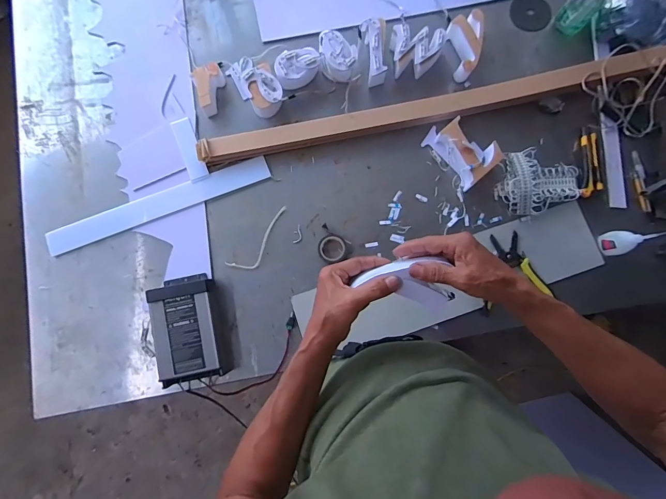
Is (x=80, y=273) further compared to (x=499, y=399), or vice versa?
(x=80, y=273)

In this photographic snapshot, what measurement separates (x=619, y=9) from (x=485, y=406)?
866mm

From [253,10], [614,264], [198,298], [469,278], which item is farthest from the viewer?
[253,10]

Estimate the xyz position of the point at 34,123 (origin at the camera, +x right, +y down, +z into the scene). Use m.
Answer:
(-0.622, -0.262, 0.733)

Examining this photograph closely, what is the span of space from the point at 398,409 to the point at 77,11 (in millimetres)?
1019

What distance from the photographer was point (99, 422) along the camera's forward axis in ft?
4.42

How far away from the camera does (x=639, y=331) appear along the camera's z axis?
4.477 feet

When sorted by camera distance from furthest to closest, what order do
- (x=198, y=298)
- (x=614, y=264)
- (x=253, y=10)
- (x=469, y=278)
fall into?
(x=253, y=10), (x=614, y=264), (x=198, y=298), (x=469, y=278)

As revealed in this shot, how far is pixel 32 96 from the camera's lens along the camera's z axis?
29.22 inches

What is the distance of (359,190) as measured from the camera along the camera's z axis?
724mm

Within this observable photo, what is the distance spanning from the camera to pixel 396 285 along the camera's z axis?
43.4 centimetres

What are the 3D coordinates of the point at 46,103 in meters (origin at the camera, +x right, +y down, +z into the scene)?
(-0.604, -0.309, 0.742)

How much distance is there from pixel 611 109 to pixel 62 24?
1.19 m

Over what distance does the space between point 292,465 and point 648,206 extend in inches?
32.97

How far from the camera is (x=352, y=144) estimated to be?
2.403 ft

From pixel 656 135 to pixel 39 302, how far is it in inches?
50.44

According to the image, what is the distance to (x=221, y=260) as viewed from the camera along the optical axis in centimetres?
69.4

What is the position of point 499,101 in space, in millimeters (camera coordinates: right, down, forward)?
(342, -304, 723)

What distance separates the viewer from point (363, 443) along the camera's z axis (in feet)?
1.18

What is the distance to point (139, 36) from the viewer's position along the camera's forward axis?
2.499 ft

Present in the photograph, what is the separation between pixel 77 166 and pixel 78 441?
1181 millimetres

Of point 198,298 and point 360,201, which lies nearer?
point 198,298

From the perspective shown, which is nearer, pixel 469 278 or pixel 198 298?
pixel 469 278
